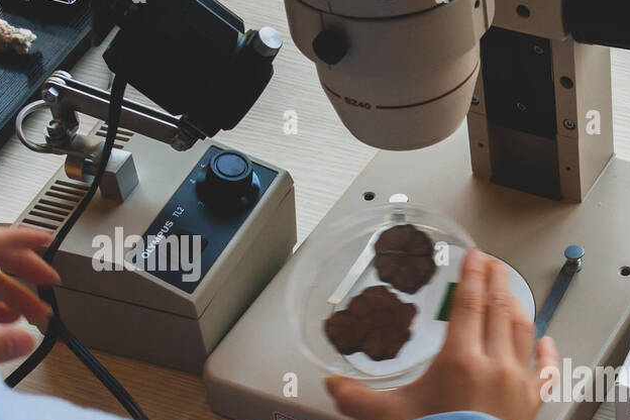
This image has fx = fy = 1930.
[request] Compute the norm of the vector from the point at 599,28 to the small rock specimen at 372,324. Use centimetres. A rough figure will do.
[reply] 19 cm.
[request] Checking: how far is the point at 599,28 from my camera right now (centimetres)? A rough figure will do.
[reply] 96 cm.
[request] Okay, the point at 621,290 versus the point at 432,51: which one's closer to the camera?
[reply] The point at 432,51.
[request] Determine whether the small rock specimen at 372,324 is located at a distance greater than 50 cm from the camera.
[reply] Yes.
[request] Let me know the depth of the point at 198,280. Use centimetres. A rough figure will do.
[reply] 101 cm.
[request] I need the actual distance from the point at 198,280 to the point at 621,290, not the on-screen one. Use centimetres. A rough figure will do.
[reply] 22 cm.
